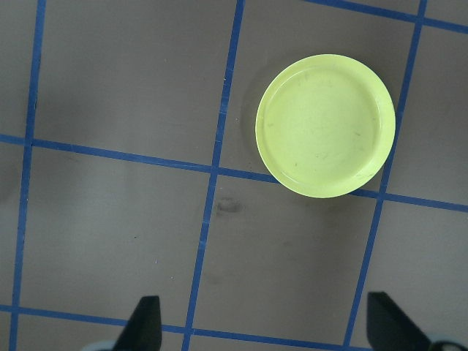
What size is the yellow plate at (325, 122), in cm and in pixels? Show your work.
True span ≈ 18.4 cm
Edges: (325, 54), (325, 197)
Span in the image = 197 - 54 = 143 px
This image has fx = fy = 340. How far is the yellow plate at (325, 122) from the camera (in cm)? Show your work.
Depth = focal length × true span / span in the image = 340 × 18.4 / 143 = 43.7 cm
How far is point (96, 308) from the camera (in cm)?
47.8
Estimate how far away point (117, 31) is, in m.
0.42
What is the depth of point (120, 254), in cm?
46.7
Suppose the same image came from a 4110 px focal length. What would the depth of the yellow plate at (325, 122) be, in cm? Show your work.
Depth = focal length × true span / span in the image = 4110 × 18.4 / 143 = 528.8 cm
